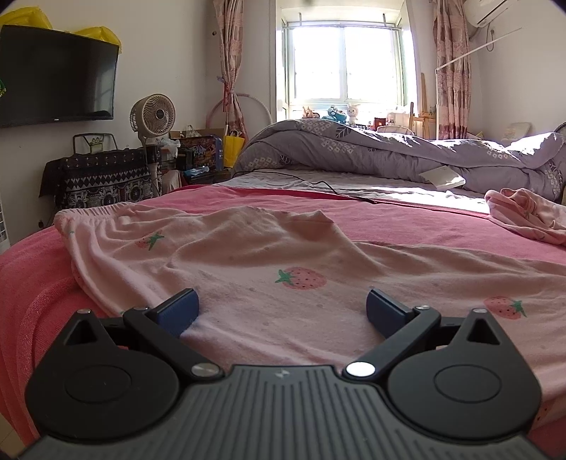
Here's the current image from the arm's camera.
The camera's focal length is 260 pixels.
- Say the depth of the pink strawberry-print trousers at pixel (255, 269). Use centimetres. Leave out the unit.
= 19.2
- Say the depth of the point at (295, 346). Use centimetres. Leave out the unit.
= 11.6
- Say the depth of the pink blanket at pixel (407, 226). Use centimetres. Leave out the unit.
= 35.6
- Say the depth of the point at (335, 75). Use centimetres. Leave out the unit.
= 285.3
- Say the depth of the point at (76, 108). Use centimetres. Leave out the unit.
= 97.8
